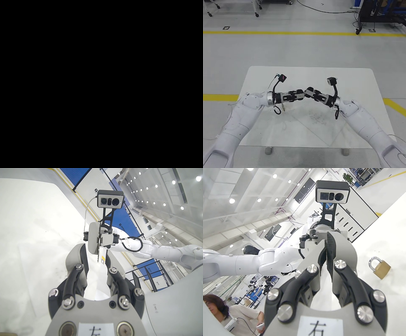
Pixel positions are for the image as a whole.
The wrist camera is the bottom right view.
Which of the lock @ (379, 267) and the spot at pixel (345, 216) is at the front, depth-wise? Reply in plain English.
I'd say the lock @ (379, 267).
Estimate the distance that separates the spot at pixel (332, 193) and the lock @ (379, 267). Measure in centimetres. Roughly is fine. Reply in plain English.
About 23 cm.
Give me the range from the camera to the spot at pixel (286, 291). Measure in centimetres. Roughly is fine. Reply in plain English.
8 cm.
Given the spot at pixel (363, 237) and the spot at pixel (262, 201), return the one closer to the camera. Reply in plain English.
The spot at pixel (363, 237) sits closer.
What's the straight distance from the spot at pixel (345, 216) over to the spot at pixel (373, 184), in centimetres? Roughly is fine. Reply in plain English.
321 cm
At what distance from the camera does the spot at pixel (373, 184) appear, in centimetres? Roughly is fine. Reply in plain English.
362 cm, roughly.
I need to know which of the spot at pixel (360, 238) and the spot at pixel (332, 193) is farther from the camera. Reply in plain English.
The spot at pixel (360, 238) is deeper.
